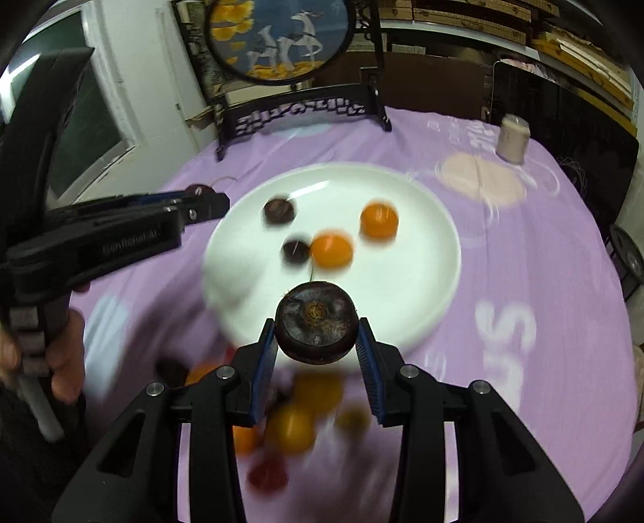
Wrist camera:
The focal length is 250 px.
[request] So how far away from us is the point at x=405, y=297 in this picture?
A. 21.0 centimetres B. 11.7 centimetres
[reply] A
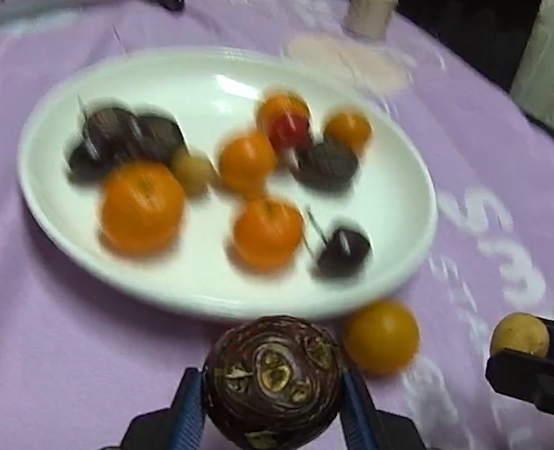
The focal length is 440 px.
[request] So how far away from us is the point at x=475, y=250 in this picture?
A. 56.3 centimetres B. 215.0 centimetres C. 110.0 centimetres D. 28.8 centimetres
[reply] D
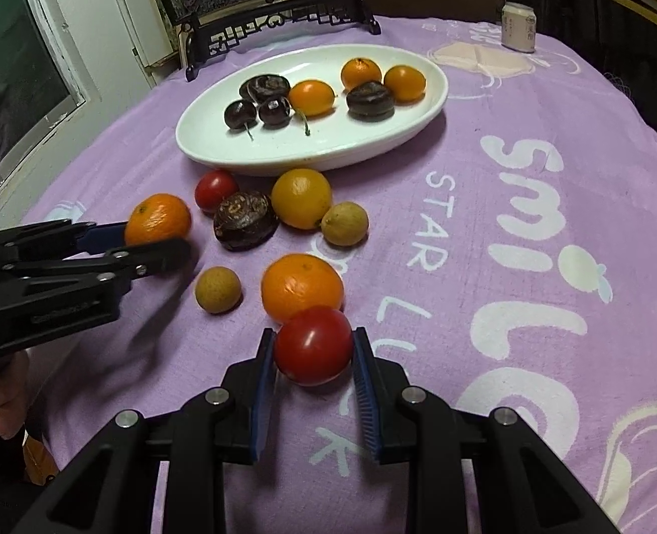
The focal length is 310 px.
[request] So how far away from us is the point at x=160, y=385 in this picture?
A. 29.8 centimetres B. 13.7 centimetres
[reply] B
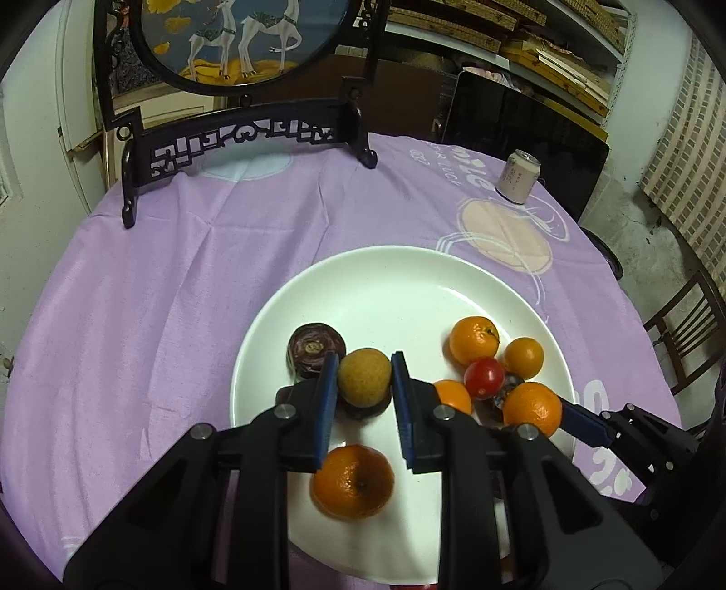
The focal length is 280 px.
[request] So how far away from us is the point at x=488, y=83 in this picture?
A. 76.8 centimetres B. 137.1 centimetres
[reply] A
